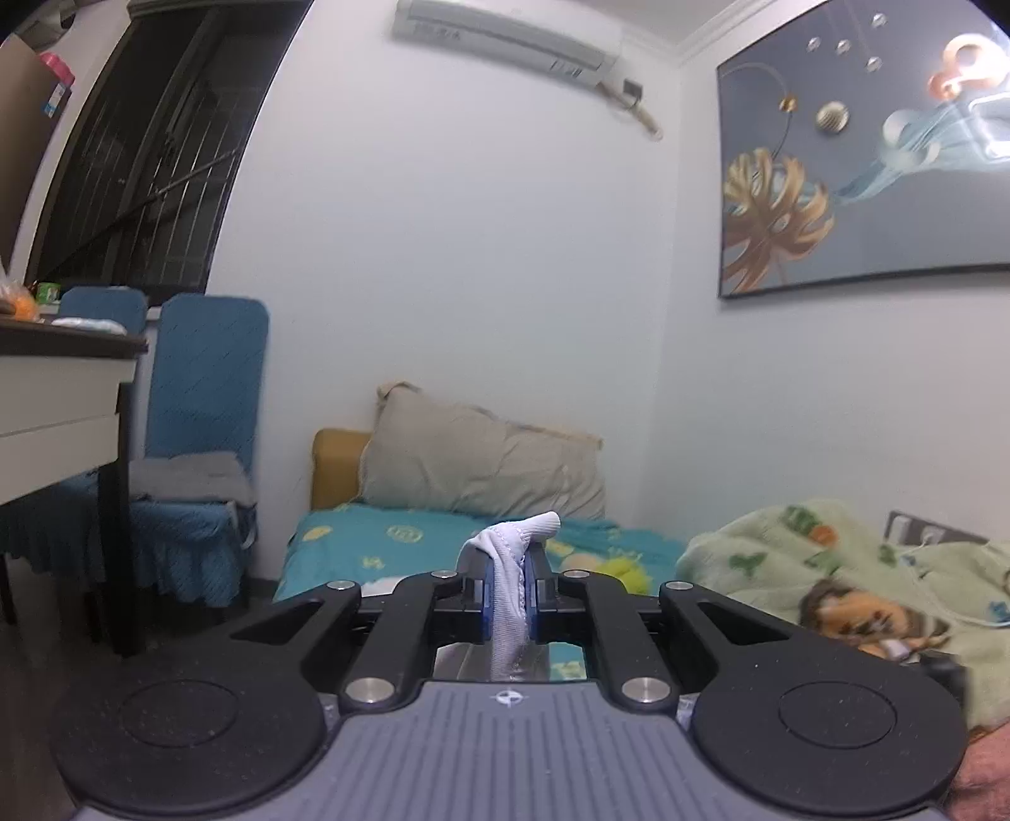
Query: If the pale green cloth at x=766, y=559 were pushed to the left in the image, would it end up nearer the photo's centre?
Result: yes
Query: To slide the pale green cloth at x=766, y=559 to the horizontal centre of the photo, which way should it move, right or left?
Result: left
